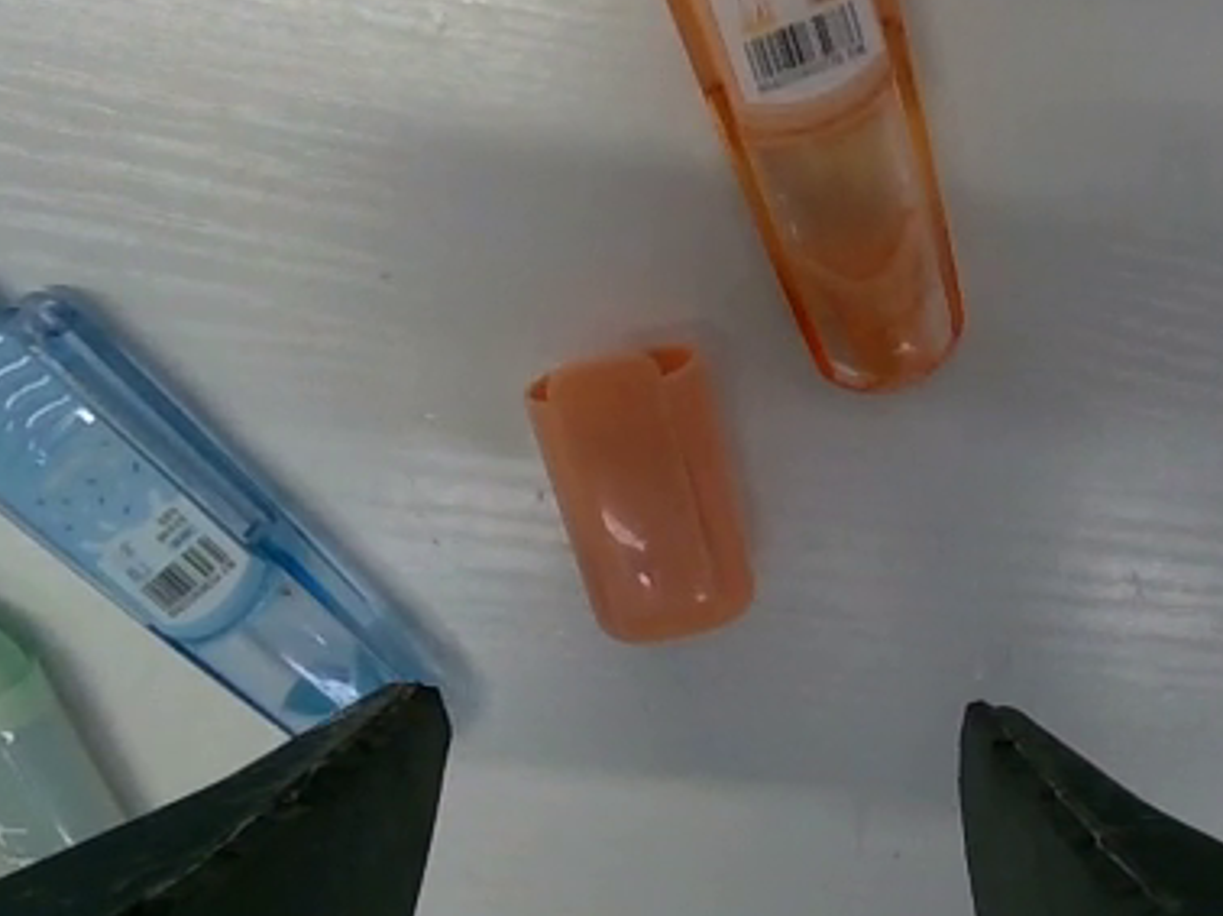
Q1. Any idea how wide the orange cap at (x=626, y=425) is in inches? Digits only.
A1. 0.9

